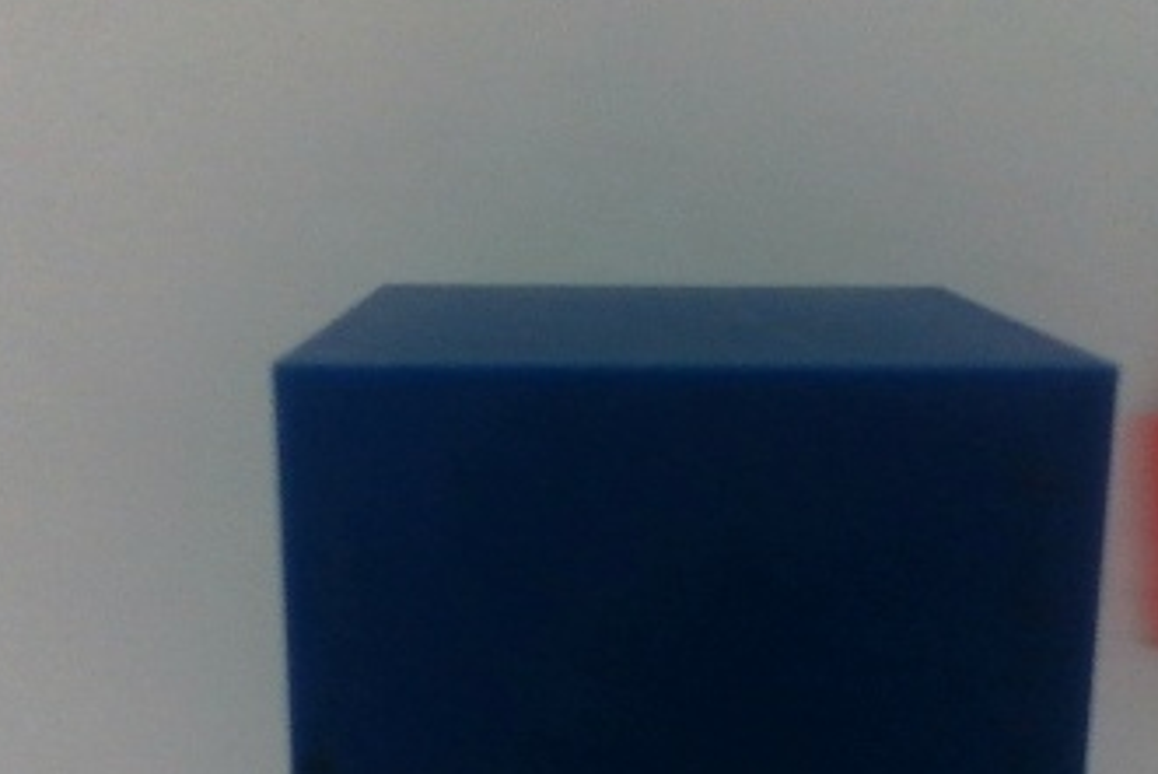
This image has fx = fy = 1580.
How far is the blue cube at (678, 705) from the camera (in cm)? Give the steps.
Real size ≈ 5.5 cm
Edge pixels: (288, 705), (1089, 705)
Apparent size = 1089 - 288 = 801 px
Distance from the camera = focal length * real size / apparent size = 1580 * 5.5 / 801 = 10.8 cm
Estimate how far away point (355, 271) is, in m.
0.31
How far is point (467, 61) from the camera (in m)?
0.31
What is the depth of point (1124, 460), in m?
0.33
